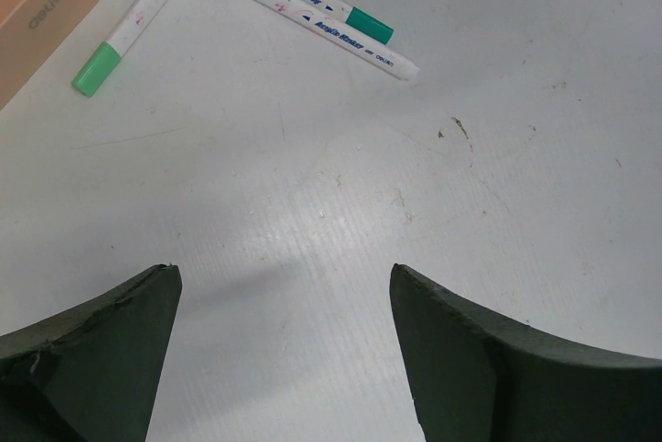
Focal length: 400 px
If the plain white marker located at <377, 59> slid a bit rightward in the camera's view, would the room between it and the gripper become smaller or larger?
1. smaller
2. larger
2.
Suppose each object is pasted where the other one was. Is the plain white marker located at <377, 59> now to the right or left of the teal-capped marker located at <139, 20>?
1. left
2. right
1.
